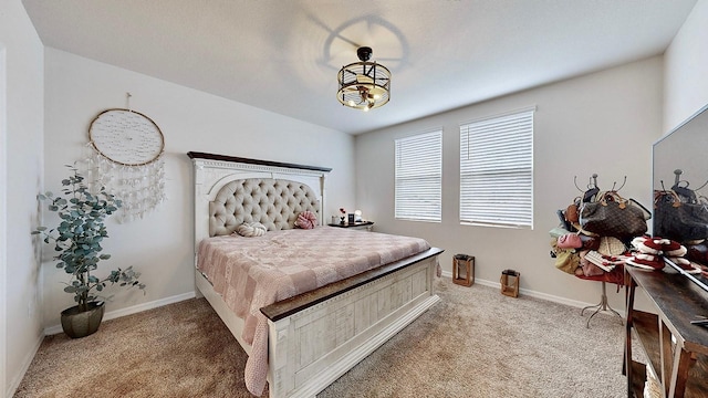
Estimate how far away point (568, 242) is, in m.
2.162
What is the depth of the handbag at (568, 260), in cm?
218.2
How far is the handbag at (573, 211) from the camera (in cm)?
226.2
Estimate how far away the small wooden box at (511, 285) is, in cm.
297.1
